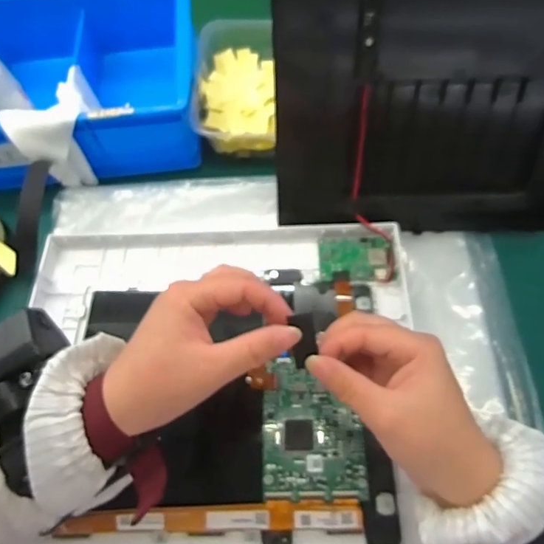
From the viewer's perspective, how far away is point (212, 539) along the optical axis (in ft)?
1.007

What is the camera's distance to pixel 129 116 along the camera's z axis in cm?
36.8

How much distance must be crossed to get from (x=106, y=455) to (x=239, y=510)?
114mm

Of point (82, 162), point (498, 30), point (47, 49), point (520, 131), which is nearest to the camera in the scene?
point (498, 30)

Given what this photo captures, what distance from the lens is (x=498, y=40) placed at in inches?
11.14

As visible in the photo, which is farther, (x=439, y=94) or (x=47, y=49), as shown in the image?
(x=47, y=49)

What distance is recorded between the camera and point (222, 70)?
0.455m

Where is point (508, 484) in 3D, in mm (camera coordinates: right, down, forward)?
(115, 102, 222)

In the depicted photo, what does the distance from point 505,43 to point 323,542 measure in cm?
34.9

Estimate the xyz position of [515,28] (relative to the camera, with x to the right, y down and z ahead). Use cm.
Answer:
(16.2, -16.2, 27.9)

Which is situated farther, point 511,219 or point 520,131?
point 511,219

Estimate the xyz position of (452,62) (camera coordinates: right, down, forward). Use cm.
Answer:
(12.4, -14.5, 29.1)

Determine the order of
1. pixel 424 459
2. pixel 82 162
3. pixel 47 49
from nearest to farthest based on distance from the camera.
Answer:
pixel 424 459, pixel 82 162, pixel 47 49

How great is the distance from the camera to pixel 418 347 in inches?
9.46

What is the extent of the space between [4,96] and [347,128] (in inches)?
11.58

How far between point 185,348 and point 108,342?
0.058 metres

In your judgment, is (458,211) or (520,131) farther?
(458,211)

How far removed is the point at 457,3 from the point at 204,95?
24.9cm

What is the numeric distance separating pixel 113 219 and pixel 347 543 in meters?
0.313

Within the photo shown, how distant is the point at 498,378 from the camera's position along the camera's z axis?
338 millimetres

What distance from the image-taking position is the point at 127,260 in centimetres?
39.0

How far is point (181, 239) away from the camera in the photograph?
1.267 feet

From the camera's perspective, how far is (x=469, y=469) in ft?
0.749
